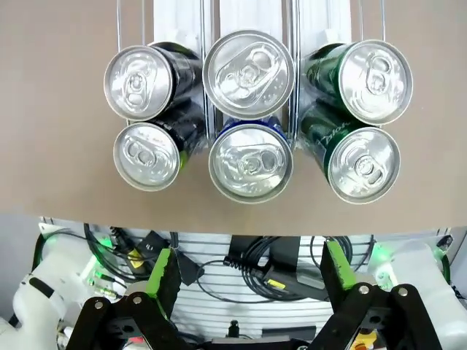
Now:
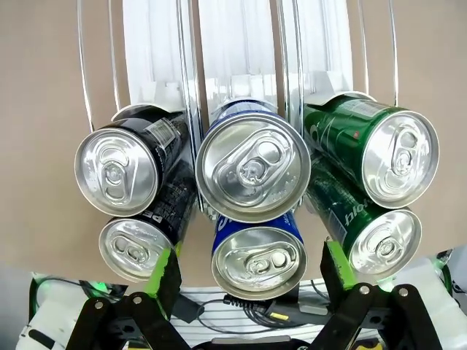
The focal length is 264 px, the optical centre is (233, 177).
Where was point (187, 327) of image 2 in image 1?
[187, 290]
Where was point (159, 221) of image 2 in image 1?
[169, 128]
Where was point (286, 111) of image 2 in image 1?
hidden
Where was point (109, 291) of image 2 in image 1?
[113, 247]
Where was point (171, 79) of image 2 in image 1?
[191, 31]
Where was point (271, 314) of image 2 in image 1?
[268, 281]
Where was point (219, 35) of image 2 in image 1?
out of view
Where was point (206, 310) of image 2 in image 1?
[205, 273]
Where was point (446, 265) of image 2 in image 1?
[445, 256]
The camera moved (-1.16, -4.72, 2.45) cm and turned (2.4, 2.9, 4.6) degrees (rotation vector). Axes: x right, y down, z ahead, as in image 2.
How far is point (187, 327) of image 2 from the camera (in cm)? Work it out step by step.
Match in image 1: (187, 290)
Lens distortion: too large to triangulate
Depth by eye ~ 55.8 cm
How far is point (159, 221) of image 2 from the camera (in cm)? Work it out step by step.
Match in image 1: (169, 128)
Lens distortion: small
Without the rotation = (169, 128) rotated by (-2.4, -2.9, -4.6) degrees = (152, 145)
Parallax in y = 145 - 221 = -76 px
Pixels from centre = 145 - 177 = -32 px
Depth = (focal length * move down - pixels from centre * move ahead) / parallax = (264 * (-4.72) - (-32) * 2.45) / (-76) = (-1246.08 - (-78.4)) / (-76) = -1167.68 / (-76) = 15.4 cm
